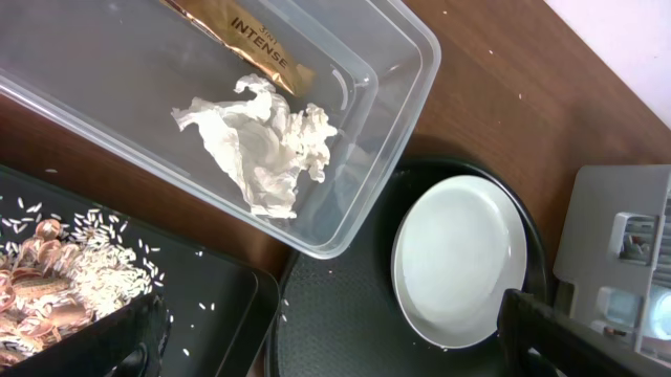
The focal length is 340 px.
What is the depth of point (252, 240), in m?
0.30
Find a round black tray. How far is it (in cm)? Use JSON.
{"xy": [343, 334], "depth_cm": 33.1}
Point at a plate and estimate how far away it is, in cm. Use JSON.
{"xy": [459, 245], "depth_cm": 38.9}
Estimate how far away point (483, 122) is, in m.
0.42
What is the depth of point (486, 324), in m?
0.39
